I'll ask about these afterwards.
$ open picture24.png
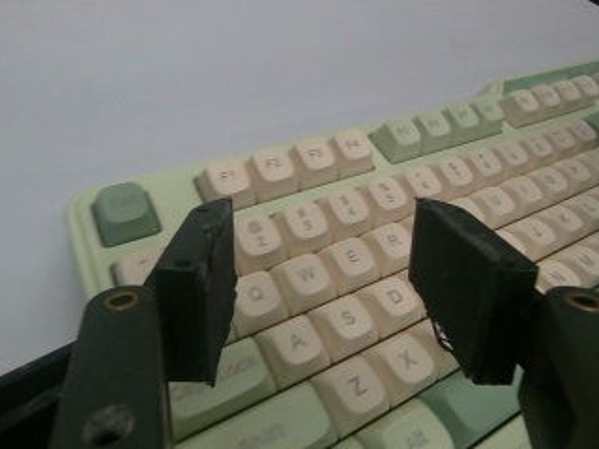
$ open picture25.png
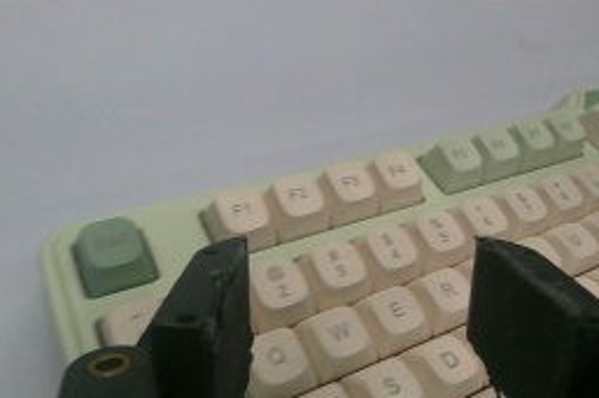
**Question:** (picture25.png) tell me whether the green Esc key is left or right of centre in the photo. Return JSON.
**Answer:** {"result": "left"}

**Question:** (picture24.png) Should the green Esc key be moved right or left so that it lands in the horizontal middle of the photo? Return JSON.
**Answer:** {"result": "right"}

